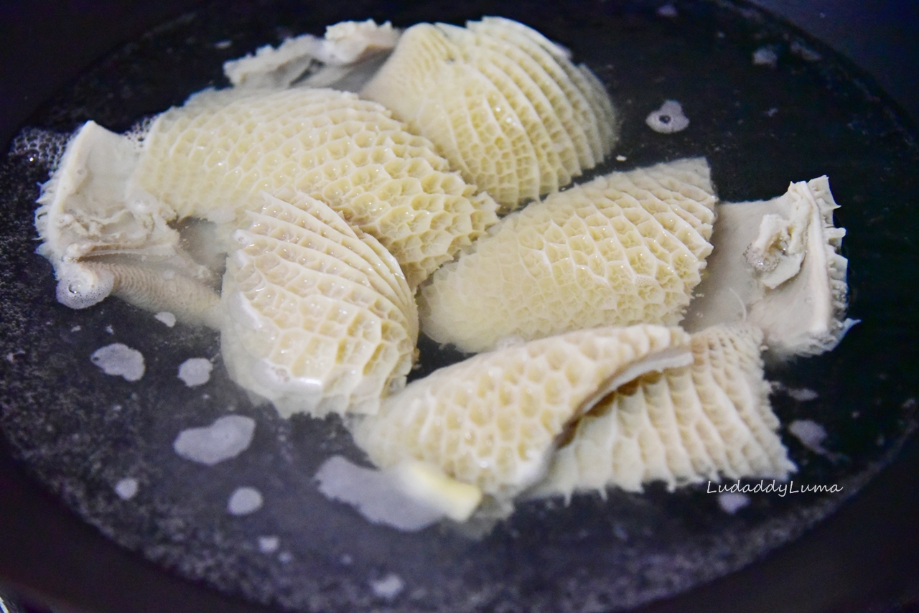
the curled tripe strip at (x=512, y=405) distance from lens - 25.3cm
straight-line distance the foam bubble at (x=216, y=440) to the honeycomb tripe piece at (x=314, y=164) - 9.6cm
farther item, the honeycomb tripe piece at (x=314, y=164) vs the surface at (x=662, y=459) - the honeycomb tripe piece at (x=314, y=164)
